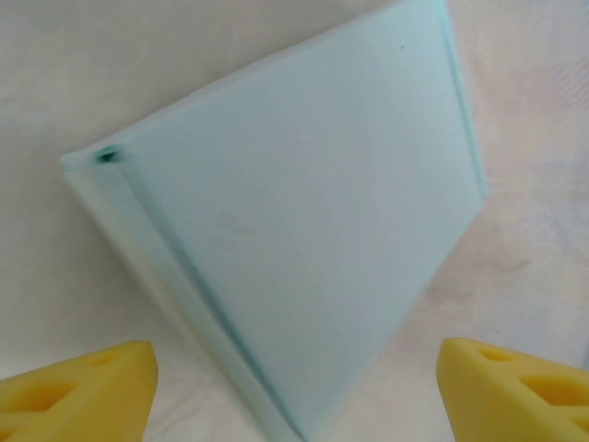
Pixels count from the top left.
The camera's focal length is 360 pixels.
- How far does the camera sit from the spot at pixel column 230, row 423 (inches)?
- Around 6.1 in.
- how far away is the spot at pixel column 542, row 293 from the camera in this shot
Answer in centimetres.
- The depth is 34.5 cm.
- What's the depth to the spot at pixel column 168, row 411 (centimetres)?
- 13.7 cm, roughly.
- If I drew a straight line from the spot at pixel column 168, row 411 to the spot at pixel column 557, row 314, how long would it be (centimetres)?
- Just about 40.3 cm.
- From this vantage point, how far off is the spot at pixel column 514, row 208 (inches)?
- 11.5 in or so.
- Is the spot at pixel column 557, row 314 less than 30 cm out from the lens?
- no
